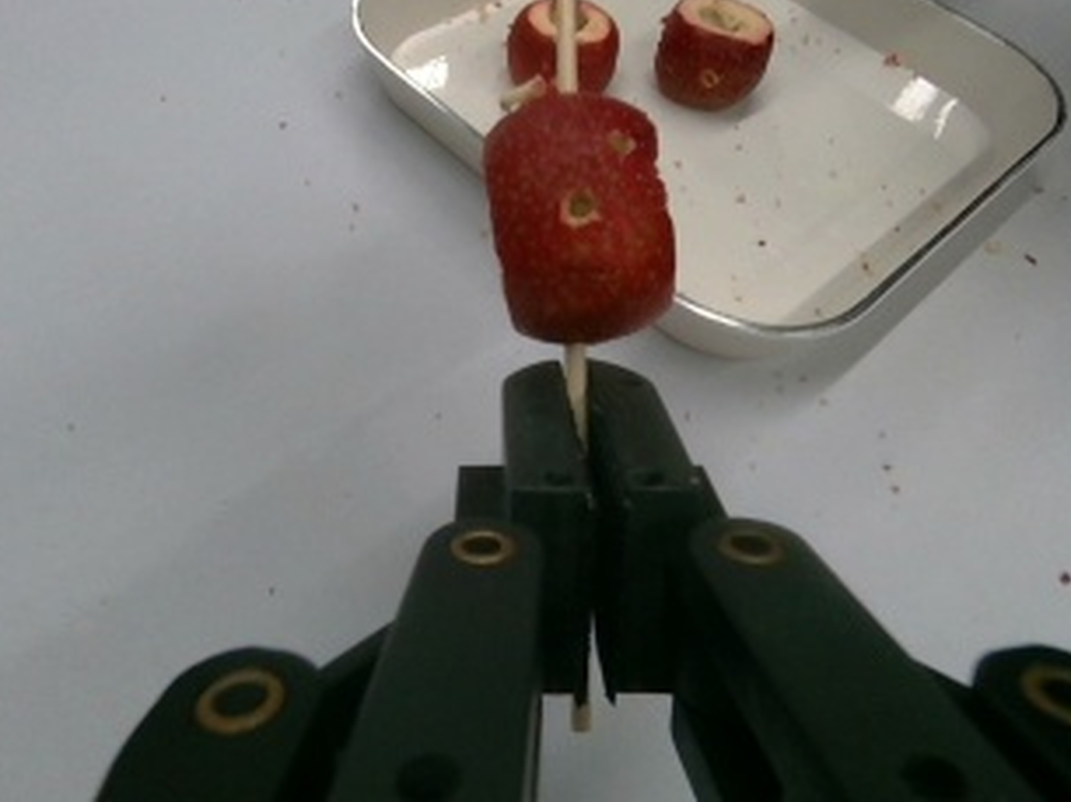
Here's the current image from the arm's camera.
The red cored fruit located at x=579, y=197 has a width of 2.0 centimetres.
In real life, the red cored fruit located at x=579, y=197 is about 2.8 centimetres long.
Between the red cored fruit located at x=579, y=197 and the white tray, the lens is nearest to the red cored fruit.
